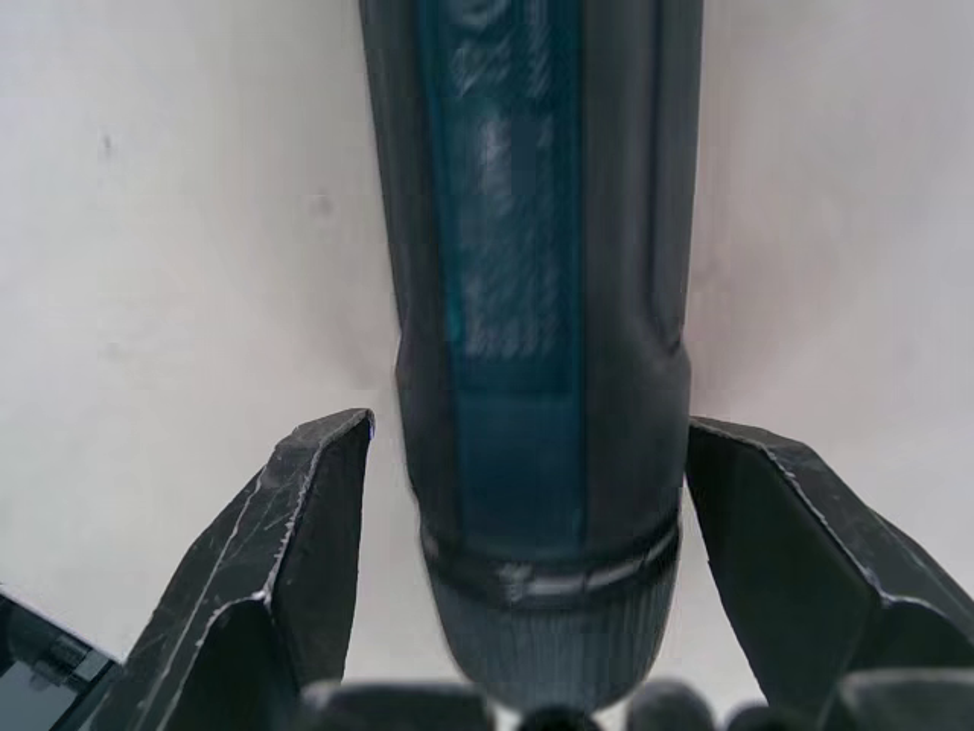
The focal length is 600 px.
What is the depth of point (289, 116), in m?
0.085
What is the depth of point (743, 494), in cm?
8.2
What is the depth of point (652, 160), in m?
0.066
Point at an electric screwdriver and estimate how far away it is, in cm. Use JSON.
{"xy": [536, 121], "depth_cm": 6.0}
